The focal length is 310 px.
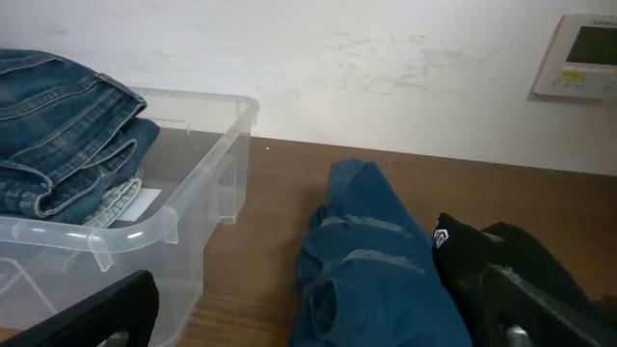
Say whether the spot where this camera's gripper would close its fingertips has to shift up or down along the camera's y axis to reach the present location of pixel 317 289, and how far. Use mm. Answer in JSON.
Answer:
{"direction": "down", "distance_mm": 48}

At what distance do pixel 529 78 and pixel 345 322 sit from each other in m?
0.562

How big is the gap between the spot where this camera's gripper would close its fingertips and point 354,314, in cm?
11.3

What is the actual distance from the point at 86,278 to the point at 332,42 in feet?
1.607

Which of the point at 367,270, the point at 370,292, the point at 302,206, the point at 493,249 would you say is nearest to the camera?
the point at 370,292

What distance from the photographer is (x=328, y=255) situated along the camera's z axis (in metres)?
0.266

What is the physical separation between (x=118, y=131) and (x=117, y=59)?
320mm

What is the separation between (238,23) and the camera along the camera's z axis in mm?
547

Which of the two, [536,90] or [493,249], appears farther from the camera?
[536,90]

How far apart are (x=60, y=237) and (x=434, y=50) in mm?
562

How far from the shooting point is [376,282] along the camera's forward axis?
0.707ft

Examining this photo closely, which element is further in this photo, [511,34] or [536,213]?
[511,34]

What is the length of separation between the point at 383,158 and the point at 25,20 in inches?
28.54

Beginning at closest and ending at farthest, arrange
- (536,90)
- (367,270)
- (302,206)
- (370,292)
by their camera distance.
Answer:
(370,292)
(367,270)
(302,206)
(536,90)

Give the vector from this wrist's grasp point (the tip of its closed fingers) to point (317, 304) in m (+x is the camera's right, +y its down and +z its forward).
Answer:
(0.008, 0.056, 0.121)

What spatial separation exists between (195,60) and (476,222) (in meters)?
0.550

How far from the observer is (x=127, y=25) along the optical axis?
56.9 cm

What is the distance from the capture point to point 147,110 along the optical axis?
418 millimetres

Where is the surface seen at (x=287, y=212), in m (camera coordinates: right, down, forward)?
(-0.024, 0.055, 0.428)

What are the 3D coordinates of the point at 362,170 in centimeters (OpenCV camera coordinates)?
(6.6, -0.3, 36.1)

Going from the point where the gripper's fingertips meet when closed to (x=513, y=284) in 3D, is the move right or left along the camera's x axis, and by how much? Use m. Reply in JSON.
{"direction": "right", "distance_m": 0.050}

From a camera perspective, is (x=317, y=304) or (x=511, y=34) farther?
(x=511, y=34)

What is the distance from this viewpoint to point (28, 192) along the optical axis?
10.88 inches

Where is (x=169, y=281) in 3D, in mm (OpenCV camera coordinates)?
(-101, 81, 229)

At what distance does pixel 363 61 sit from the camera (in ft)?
1.815

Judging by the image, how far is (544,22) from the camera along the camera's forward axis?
494 mm

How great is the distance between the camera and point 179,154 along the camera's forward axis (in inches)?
17.46
